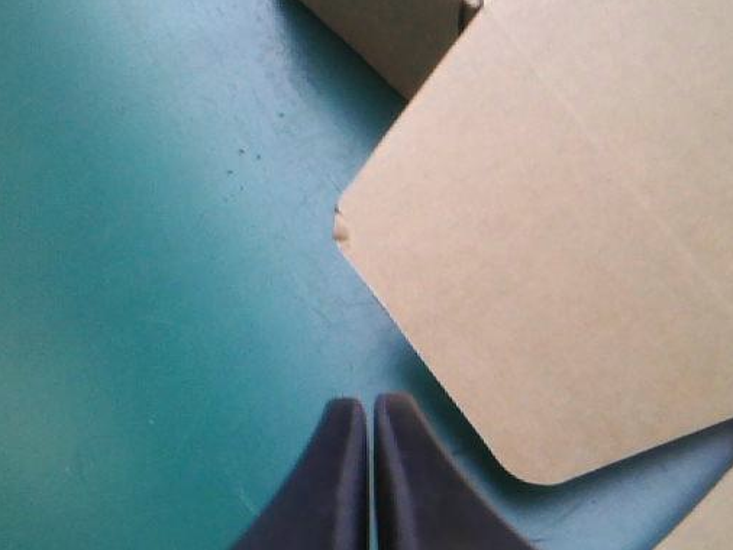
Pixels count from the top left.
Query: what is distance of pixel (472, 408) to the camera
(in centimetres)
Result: 24.1 cm or so.
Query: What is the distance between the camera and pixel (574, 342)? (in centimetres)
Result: Estimated at 22.8 cm.
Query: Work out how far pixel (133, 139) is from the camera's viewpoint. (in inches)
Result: Pixel (133, 139) sits about 15.1 in away.
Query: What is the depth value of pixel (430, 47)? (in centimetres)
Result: It's roughly 30.6 cm from the lens.
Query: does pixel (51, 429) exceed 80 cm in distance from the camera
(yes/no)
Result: no
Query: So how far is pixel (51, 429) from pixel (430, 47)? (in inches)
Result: I get 9.2 in.
